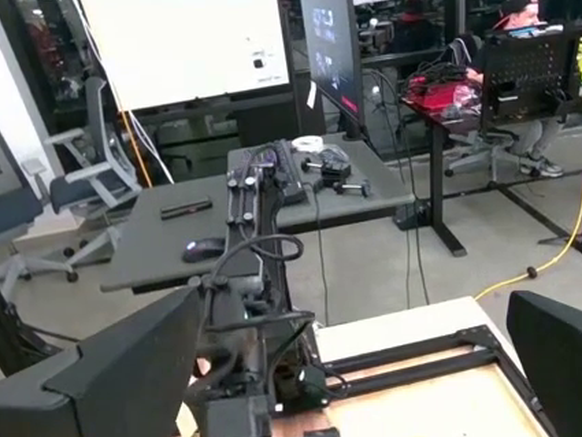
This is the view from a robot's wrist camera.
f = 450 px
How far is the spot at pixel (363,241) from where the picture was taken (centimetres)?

About 278.9 centimetres.

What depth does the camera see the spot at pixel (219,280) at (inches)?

About 16.1 inches.

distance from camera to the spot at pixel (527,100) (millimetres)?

About 2117 millimetres.

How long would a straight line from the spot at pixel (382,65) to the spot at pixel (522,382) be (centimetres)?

About 323.3 centimetres.

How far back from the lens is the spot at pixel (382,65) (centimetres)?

About 353.2 centimetres.

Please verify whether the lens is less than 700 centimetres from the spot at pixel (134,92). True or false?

True.

